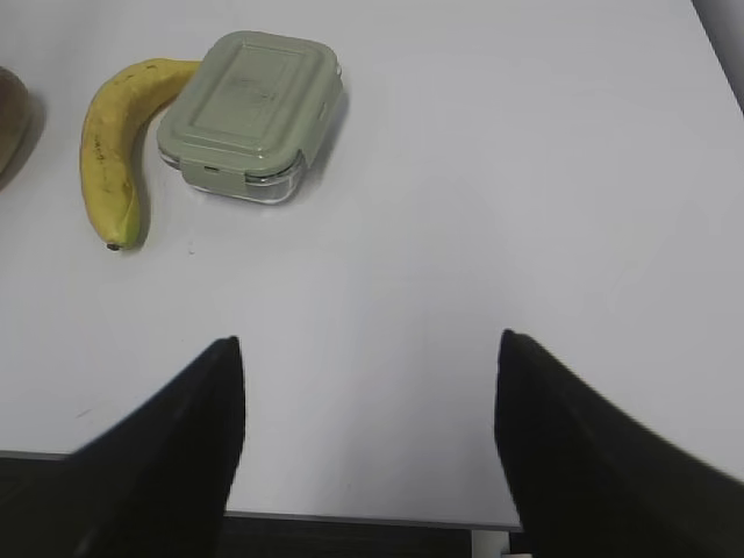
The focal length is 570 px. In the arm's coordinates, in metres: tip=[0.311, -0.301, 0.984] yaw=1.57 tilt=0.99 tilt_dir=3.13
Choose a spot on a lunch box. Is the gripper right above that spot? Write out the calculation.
Lunch box: at (250, 111)
Where the gripper would land: (356, 527)
Gap right in the picture ≈ -0.075 m
Gap up in the picture ≈ 0.262 m
Picture right, in the arm's axes = (cos(yaw), sin(yaw)) = (cos(1.57), sin(1.57)) = (0.001, 1.000)
Picture up, in the arm's axes = (-sin(yaw), cos(yaw)) = (-1.000, 0.001)
Move = gap right * picture right + gap up * picture up = -0.075 * (0.001, 1.000) + 0.262 * (-1.000, 0.001) = (-0.262, -0.075) m
New position = tip + move = (0.311, -0.301) + (-0.262, -0.075) = (0.049, -0.376) m
Distance to move = sqrt((-0.262)^2 + (-0.075)^2) = 0.273 m
Lined up (within 0.02 m)? 0.273 >= 0.02, so no
